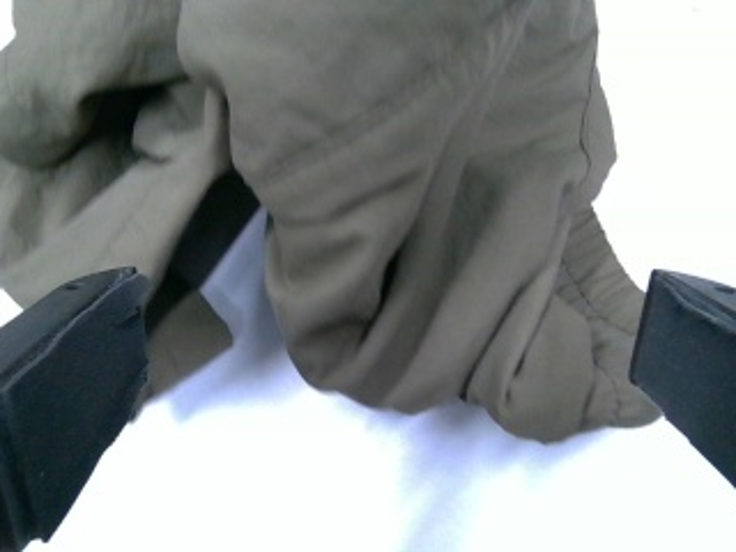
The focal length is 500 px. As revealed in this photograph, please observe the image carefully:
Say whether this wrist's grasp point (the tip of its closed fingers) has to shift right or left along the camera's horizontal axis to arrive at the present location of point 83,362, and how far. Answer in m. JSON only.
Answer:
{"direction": "left", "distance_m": 0.047}

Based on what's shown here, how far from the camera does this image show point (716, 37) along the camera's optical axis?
0.187 meters

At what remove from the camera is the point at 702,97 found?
0.588 feet

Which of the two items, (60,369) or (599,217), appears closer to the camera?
(60,369)

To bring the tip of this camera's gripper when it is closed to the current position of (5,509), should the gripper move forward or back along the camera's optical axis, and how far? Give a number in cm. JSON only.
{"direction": "back", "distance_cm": 5.6}

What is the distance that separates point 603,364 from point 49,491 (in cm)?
13.5

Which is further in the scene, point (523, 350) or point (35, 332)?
point (523, 350)

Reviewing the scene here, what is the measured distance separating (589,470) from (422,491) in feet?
0.156

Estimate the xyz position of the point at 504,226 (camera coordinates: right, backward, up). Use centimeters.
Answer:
(3.8, -13.9, 1.4)

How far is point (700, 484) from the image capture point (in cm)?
13.8

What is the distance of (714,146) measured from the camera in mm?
172

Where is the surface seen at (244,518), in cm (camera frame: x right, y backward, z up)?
(-3.7, -14.7, -7.2)

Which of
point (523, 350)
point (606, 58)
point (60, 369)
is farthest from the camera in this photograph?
point (606, 58)

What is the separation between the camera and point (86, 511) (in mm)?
152

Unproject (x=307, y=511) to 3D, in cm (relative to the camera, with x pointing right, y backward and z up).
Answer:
(-1.8, -14.6, -6.9)

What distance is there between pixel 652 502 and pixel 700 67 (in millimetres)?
151

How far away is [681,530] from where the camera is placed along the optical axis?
5.31 inches

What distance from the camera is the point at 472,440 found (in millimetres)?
148

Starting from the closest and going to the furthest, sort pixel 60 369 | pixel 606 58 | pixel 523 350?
pixel 60 369 < pixel 523 350 < pixel 606 58

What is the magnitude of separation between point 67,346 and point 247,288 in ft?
0.349

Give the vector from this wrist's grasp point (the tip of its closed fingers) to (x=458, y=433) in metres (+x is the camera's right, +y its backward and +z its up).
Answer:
(0.020, -0.036, -0.040)

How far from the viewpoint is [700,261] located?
6.26 inches

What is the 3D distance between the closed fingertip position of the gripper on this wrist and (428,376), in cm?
3.2

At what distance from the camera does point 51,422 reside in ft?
0.206

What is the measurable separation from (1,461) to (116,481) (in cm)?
11.4

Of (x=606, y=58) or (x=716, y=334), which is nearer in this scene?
(x=716, y=334)

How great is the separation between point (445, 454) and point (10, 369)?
0.118 m
